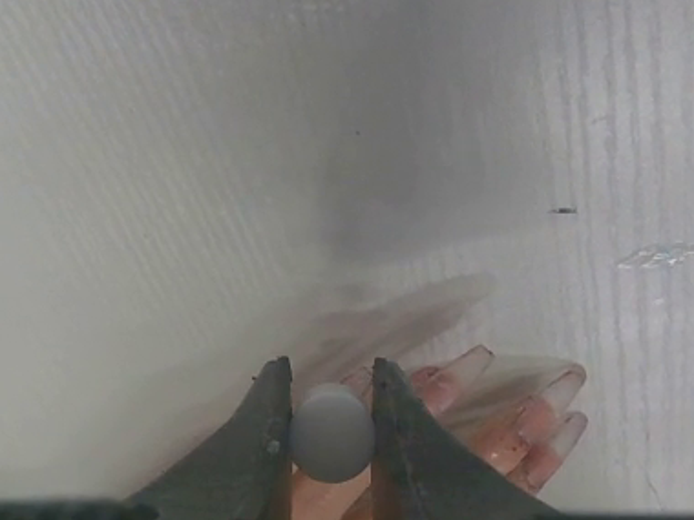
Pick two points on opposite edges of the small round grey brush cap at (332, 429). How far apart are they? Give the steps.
Actual span: about 1.7 cm
Opposite edges: (332, 385), (332, 482)
Apparent span = 482 - 385 = 97 px
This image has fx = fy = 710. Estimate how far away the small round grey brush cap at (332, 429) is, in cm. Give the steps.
Depth = focal length * actual span / apparent span = 710 * 1.7 / 97 = 12.4 cm
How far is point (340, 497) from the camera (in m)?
0.18
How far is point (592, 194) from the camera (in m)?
0.15
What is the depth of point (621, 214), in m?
0.15
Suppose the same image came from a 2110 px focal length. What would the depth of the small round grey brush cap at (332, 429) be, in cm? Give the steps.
Depth = focal length * actual span / apparent span = 2110 * 1.7 / 97 = 37.0 cm
